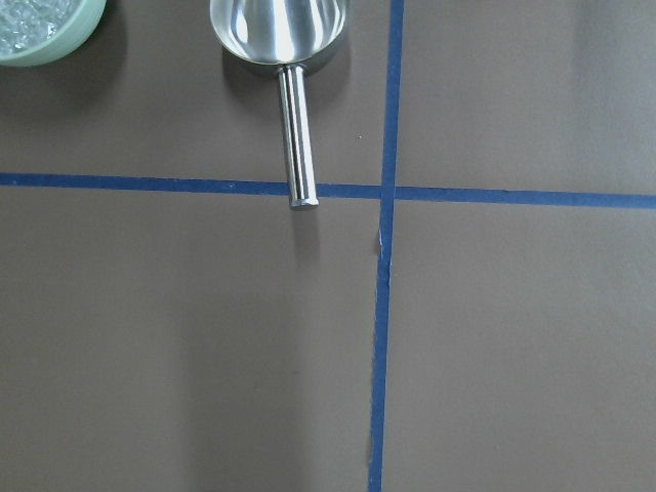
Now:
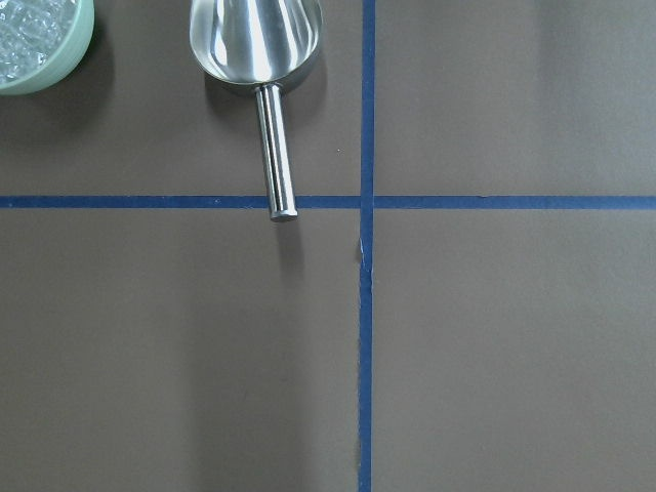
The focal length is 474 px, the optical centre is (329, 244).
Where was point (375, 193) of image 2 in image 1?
[397, 183]
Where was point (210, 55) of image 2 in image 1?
[231, 32]
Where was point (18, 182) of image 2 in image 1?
[24, 159]
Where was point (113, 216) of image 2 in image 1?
[123, 198]
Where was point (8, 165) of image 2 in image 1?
[13, 140]
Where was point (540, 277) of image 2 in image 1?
[564, 276]
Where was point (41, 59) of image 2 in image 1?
[51, 30]
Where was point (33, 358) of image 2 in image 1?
[37, 342]
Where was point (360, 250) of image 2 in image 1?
[379, 242]
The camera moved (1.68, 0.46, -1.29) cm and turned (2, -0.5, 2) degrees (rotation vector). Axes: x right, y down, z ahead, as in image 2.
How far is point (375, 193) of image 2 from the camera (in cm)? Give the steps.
Same point in image 1: (397, 183)
Lens distortion: small
With the camera's turn undone = (397, 183) rotated by (-2, 0.5, -2) degrees = (399, 197)
Shift in x = 399 - 375 = 24 px
Pixels from centre = 399 - 329 = 70 px
Depth = (focal length * move right - pixels from centre * move ahead) / shift = (474 * 1.68 - 70 * (-1.29)) / 24 = (796.32 - (-90.3)) / 24 = 886.62 / 24 = 36.9 cm
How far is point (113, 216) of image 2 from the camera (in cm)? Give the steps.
Same point in image 1: (123, 198)
Lens distortion: small
With the camera's turn undone = (123, 198) rotated by (-2, 0.5, -2) degrees = (127, 222)
Shift in x = 127 - 113 = 14 px
Pixels from centre = 127 - 329 = -202 px
Depth = (focal length * move right - pixels from centre * move ahead) / shift = (474 * 1.68 - (-202) * (-1.29)) / 14 = (796.32 - 260.58) / 14 = 535.74 / 14 = 38.3 cm
